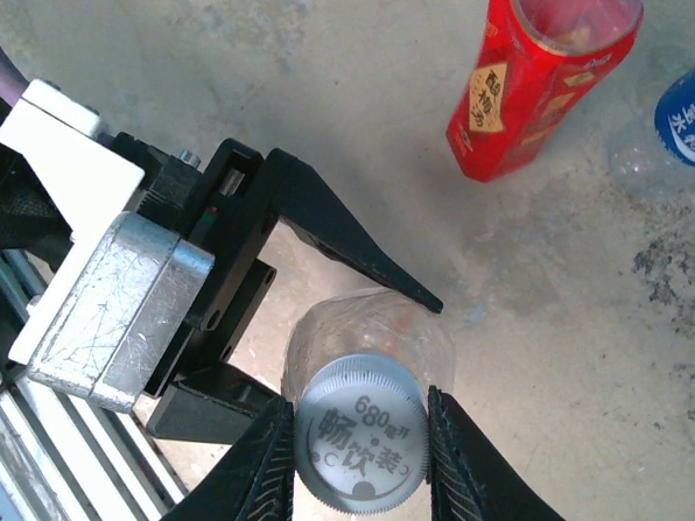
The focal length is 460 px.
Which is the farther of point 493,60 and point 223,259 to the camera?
point 493,60

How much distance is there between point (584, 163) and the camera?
36.2 cm

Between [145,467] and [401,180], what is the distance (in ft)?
1.00

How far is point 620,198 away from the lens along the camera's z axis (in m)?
0.36

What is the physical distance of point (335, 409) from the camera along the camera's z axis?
0.09m

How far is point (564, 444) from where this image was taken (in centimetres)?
33.3

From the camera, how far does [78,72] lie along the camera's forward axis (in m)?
0.41

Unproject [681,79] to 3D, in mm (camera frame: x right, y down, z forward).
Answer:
(203, -110, 272)

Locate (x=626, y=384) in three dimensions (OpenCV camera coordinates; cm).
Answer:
(21.0, 9.3, 33.6)

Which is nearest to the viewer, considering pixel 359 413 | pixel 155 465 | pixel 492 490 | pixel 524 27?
pixel 492 490

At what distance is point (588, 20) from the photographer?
0.618 feet

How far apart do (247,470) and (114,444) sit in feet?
1.17

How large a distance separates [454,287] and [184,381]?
0.792ft

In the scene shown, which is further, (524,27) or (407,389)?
(524,27)

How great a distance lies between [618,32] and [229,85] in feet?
0.98

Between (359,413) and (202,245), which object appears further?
(202,245)

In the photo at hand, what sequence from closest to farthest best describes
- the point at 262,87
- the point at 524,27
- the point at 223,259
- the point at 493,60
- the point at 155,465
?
1. the point at 223,259
2. the point at 524,27
3. the point at 493,60
4. the point at 155,465
5. the point at 262,87

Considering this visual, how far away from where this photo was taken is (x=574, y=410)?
33.6cm

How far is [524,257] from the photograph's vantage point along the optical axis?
1.165 feet

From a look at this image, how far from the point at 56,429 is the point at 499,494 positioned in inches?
16.15

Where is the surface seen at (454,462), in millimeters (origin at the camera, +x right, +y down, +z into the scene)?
(16, 30, 66)

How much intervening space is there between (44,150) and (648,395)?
394 mm

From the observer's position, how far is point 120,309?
9.9 cm
